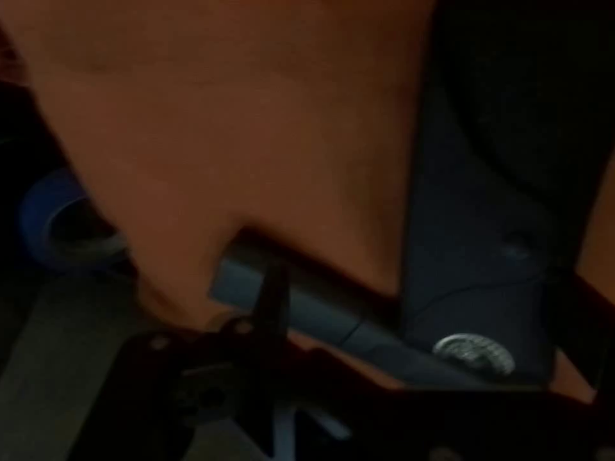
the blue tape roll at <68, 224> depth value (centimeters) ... 39
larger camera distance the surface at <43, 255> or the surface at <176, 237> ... surface at <43, 255>
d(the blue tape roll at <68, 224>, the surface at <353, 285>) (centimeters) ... 26
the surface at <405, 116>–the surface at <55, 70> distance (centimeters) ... 16
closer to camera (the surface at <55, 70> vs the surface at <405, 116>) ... surface at <405, 116>
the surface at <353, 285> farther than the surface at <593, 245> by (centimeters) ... 4
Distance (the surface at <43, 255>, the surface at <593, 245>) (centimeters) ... 39
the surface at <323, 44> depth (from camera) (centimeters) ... 17
